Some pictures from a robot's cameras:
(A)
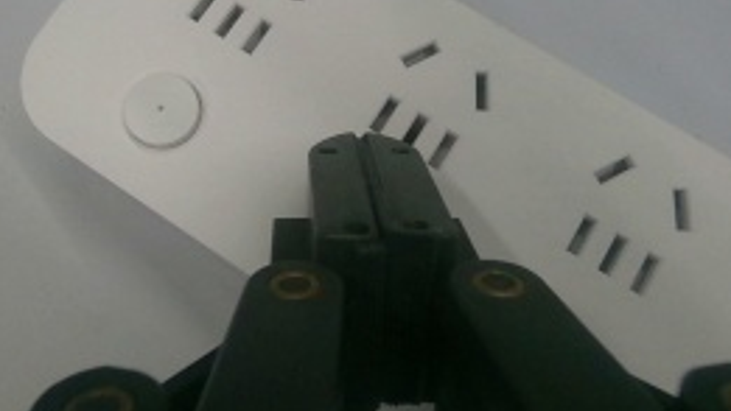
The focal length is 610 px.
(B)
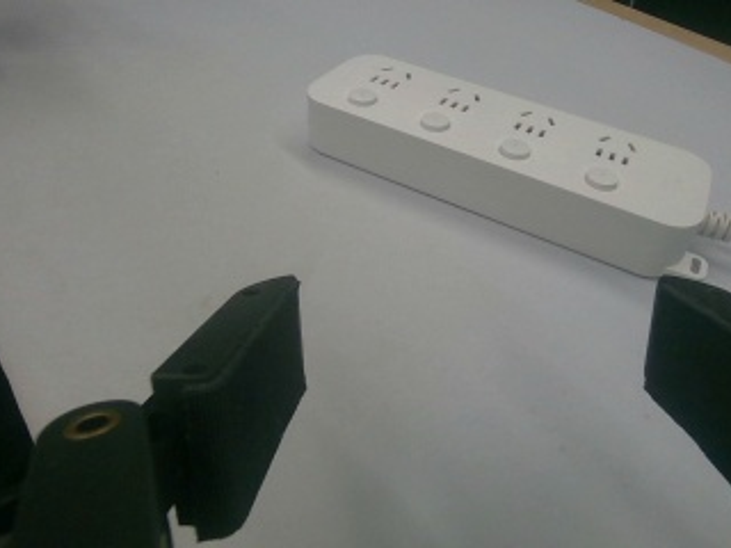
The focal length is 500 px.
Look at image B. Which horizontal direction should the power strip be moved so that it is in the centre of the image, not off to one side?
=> Left
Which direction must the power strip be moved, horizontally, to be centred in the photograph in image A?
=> Right
